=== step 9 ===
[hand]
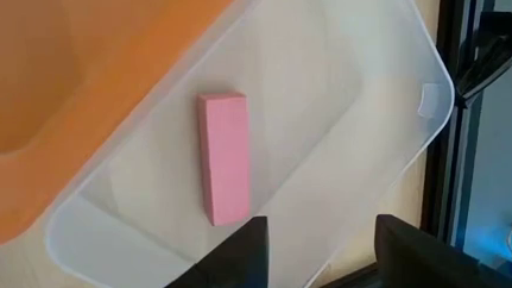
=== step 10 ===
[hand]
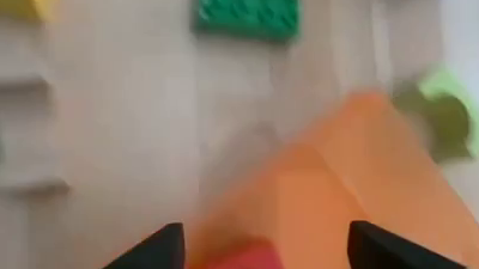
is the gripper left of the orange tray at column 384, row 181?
yes
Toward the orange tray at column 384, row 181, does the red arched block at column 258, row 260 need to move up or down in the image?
up
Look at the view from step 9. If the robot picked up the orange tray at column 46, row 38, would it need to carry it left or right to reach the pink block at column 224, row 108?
right
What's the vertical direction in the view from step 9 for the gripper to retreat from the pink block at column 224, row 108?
down
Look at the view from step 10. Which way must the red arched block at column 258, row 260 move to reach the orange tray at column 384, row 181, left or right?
right
